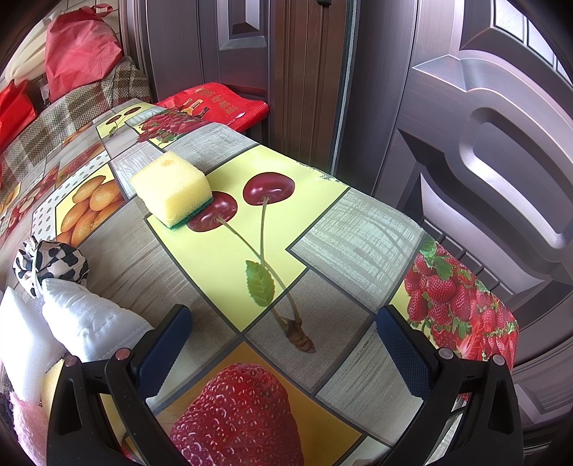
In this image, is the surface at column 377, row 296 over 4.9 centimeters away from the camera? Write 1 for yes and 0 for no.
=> 1
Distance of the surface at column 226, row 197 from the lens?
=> About 16.1 centimeters from the camera.
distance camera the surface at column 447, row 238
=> Around 35.6 centimeters.
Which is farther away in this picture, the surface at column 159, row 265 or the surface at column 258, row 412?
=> the surface at column 159, row 265
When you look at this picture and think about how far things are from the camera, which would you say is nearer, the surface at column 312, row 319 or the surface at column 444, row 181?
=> Pretty sure it's the surface at column 312, row 319.
